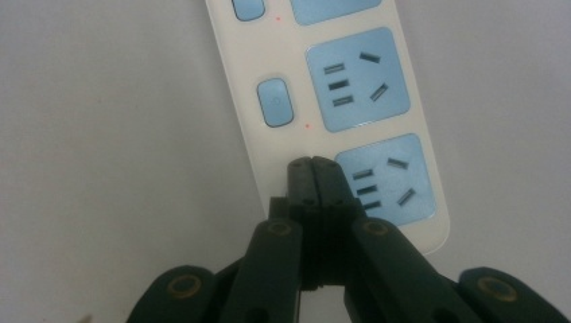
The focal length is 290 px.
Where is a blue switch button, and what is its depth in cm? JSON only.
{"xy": [272, 94], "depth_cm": 11.2}
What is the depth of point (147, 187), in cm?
14.2
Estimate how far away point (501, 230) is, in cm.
14.6
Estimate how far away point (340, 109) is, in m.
0.11
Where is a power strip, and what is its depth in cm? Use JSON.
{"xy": [315, 59], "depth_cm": 11.1}
